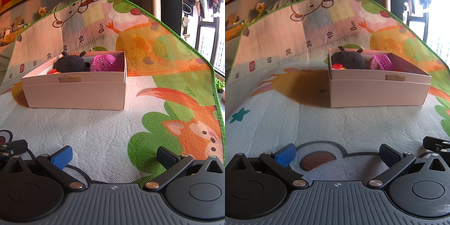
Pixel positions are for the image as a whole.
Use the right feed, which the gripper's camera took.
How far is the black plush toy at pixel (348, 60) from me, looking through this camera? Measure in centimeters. The black plush toy at pixel (348, 60) sits about 27.7 cm away.
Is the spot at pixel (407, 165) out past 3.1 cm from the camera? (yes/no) Yes
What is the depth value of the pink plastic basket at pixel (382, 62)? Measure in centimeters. The camera is 29.6 cm from the pink plastic basket at pixel (382, 62).
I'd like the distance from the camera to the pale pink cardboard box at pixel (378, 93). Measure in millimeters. It's 206 mm away.
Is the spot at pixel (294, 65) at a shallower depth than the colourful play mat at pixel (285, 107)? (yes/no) No
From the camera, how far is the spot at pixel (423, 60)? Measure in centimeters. Close to 39.0 cm.
